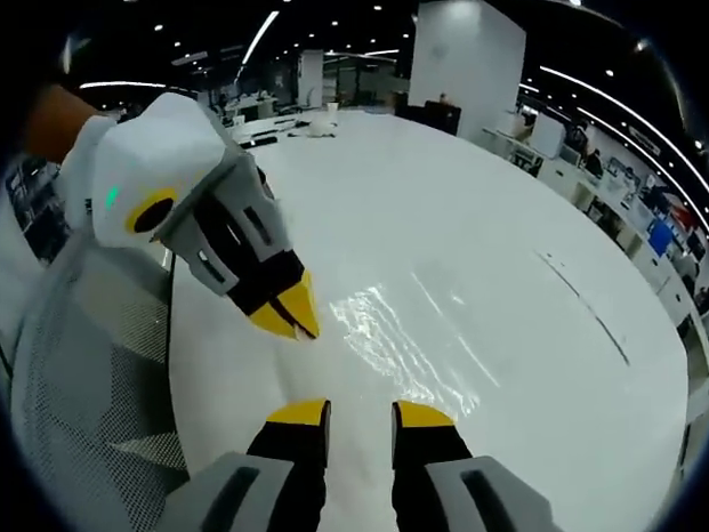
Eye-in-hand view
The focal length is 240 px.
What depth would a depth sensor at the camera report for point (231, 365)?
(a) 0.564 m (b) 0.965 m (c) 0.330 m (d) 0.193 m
d

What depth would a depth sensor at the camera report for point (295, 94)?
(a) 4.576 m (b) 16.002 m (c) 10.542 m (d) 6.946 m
a

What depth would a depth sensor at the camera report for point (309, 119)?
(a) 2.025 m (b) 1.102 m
b

